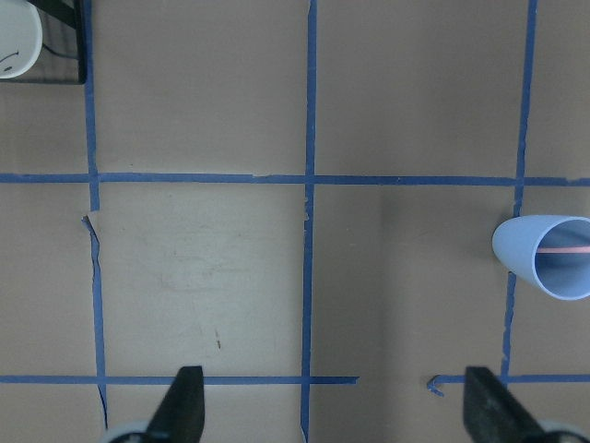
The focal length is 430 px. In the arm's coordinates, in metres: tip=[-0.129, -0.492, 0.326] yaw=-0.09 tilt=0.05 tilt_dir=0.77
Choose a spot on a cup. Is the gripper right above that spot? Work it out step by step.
Cup: pixel (560, 271)
Where the gripper would land: (301, 252)
Error right in the picture ≈ 0.270 m
Error up in the picture ≈ -0.020 m
Picture right, in the arm's axes = (cos(yaw), sin(yaw)) = (cos(-0.09), sin(-0.09)) = (0.996, -0.090)
Picture up, in the arm's axes = (-sin(yaw), cos(yaw)) = (0.090, 0.996)
Move = error right · picture right + error up · picture up = 0.270 · (0.996, -0.090) + (-0.020) · (0.090, 0.996) = (0.267, -0.044) m
New position = tip + move = (-0.129, -0.492) + (0.267, -0.044) = (0.138, -0.536) m
Distance to move = √(0.267² + (-0.044)²) = 0.271 m
Lined up (within 0.02 m)? 0.271 ≥ 0.02, so no
